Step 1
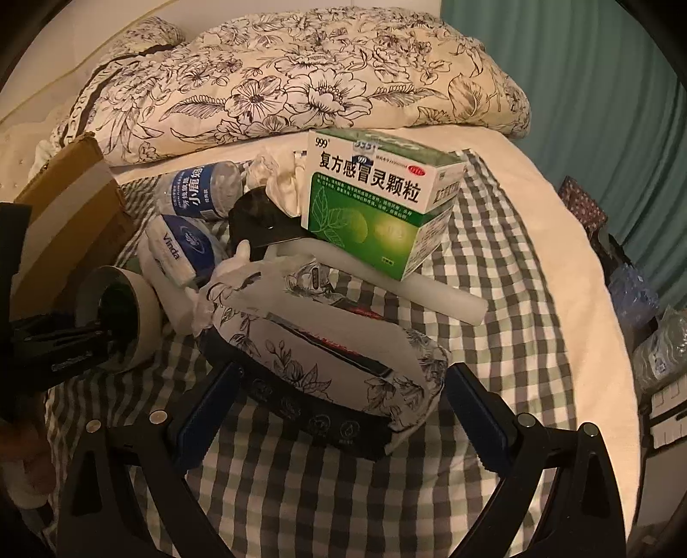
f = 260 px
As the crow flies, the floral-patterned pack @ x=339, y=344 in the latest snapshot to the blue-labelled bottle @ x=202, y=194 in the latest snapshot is 208 millimeters.
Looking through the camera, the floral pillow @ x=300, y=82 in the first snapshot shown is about 320 millimeters away.
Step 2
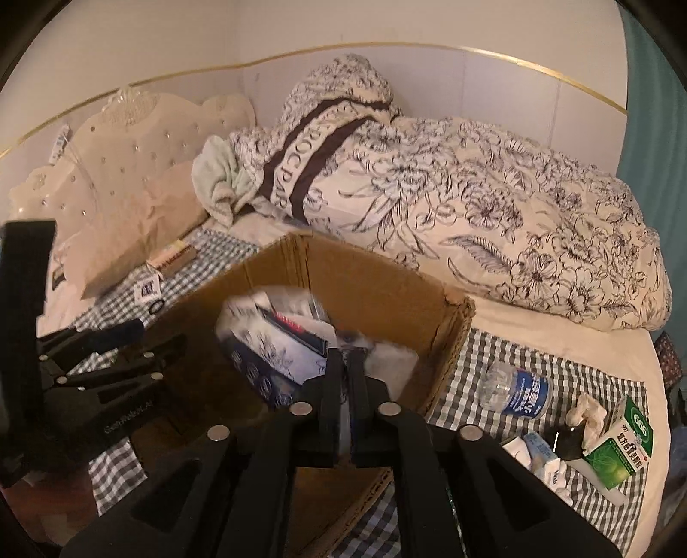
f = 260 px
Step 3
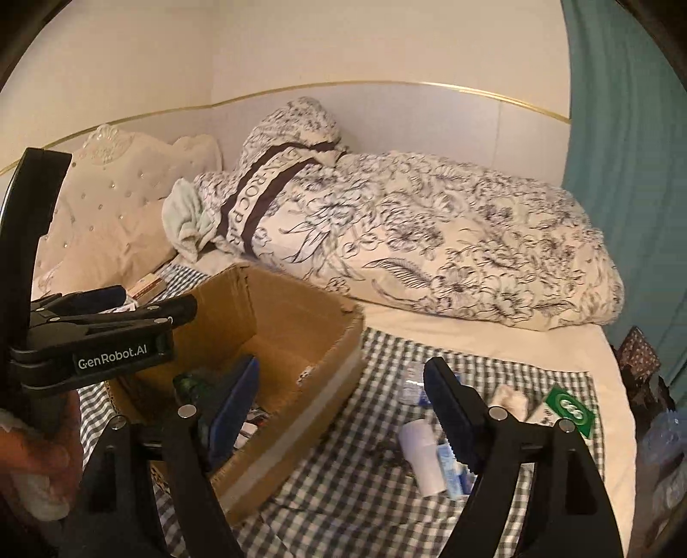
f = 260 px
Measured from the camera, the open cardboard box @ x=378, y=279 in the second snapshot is 284 millimeters away.
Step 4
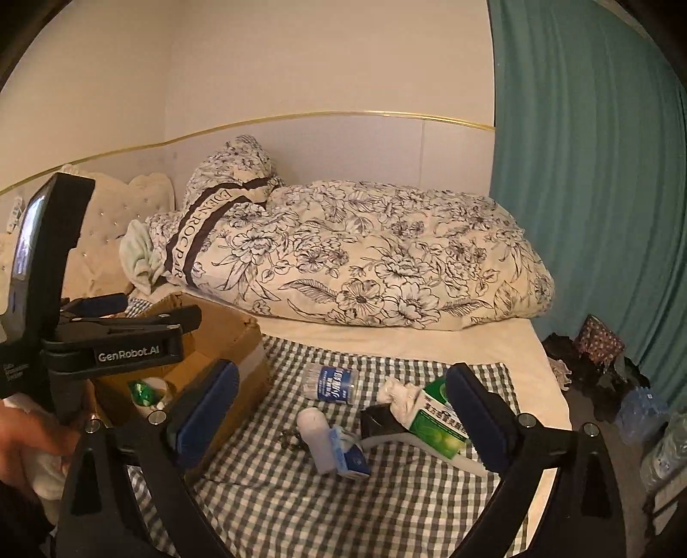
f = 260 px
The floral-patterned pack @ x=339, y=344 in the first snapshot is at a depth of 111 millimeters.
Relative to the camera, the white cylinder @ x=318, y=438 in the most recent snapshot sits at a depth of 324 millimeters.
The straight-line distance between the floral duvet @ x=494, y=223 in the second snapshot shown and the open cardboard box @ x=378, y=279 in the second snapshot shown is 267 millimeters.
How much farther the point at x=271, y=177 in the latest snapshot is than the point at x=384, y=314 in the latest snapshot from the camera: 465 millimeters.
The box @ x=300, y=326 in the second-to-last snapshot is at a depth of 387 millimeters.
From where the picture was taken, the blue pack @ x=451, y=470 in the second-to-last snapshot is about 229 millimeters away.
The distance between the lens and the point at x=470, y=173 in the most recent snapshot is 1025 millimeters.
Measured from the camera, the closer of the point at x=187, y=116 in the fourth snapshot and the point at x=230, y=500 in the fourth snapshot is the point at x=230, y=500 in the fourth snapshot.
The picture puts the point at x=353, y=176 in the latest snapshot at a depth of 1200 millimeters.
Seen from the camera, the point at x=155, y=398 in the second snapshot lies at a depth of 104 millimeters.
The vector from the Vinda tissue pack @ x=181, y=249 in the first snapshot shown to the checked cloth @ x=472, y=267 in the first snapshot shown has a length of 217 millimeters.
